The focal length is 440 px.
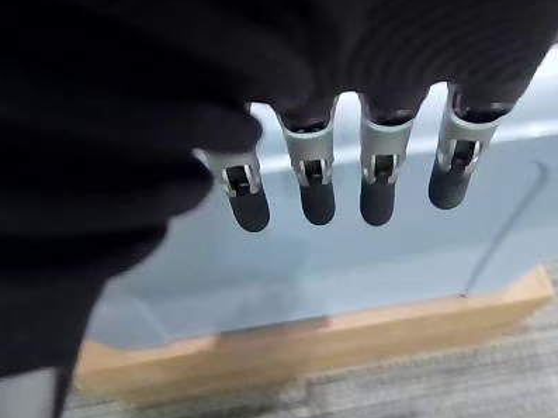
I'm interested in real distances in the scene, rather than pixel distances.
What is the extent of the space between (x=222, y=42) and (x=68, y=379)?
0.236ft

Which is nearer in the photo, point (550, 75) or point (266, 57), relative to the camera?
point (266, 57)

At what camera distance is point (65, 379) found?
0.287 feet

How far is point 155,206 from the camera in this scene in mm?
74

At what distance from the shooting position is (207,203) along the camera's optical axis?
22.4 centimetres

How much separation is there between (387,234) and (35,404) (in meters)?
0.228

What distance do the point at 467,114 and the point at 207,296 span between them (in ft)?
0.862

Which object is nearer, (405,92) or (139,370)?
(405,92)

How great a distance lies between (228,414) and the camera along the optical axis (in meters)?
0.527

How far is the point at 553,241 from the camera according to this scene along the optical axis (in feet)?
1.036

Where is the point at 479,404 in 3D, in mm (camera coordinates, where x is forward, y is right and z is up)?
(526, 261, -252)

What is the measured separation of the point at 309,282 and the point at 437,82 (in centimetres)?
26.4

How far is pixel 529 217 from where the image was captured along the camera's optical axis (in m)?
0.277

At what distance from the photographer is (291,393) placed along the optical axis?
1.758 ft

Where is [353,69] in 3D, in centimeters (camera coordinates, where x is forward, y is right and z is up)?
(8.1, 1.3, 2.4)

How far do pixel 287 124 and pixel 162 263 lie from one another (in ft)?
0.594

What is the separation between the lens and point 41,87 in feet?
0.189

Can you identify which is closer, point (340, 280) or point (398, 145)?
point (398, 145)

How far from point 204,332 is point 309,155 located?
31.4cm

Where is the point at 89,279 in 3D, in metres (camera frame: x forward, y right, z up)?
(0.073, -0.031, -0.012)

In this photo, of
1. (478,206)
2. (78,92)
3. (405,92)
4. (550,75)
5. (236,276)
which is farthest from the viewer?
(236,276)

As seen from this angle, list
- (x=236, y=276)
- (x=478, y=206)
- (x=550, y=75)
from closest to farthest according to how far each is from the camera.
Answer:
(x=550, y=75) < (x=478, y=206) < (x=236, y=276)

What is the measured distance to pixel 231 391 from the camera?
1.773 ft
